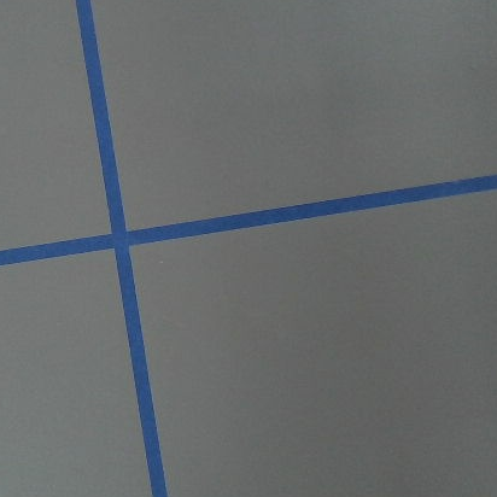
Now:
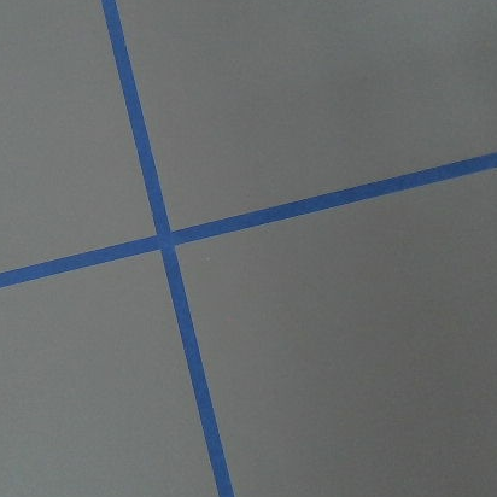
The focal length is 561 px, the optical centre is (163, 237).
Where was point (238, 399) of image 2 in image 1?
[178, 402]
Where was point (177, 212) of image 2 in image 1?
[135, 213]
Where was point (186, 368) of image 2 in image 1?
[130, 369]
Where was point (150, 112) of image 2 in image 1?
[114, 107]
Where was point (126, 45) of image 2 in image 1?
[95, 34]
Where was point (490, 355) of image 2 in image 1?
[419, 374]
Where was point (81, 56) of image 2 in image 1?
[47, 40]
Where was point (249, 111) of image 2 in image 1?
[214, 117]
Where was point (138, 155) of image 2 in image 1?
[98, 150]
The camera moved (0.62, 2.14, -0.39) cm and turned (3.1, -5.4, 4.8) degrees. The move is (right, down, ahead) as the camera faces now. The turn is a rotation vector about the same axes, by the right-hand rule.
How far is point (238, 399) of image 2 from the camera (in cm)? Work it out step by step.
In image 1: (178, 402)
Lens distortion: small
With the camera's turn undone = (178, 402) rotated by (-3.1, 5.4, -4.8) degrees = (247, 433)
Shift in y = 433 − 399 = 34 px
Pixels from centre = 433 − 237 = 196 px
Depth = (focal length × move down − pixels from centre × move ahead) ÷ shift = (561 × 2.14 − 196 × (-0.39)) ÷ 34 = (1200.54 − (-76.44)) ÷ 34 = 1276.98 ÷ 34 = 37.6 cm
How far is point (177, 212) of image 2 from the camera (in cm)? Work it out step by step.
In image 1: (135, 213)
Lens distortion: small
With the camera's turn undone = (135, 213) rotated by (-3.1, 5.4, -4.8) degrees = (187, 244)
Shift in y = 244 − 212 = 32 px
Pixels from centre = 244 − 237 = 7 px
Depth = (focal length × move down − pixels from centre × move ahead) ÷ shift = (561 × 2.14 − 7 × (-0.39)) ÷ 32 = (1200.54 − (-2.73)) ÷ 32 = 1203.27 ÷ 32 = 37.6 cm
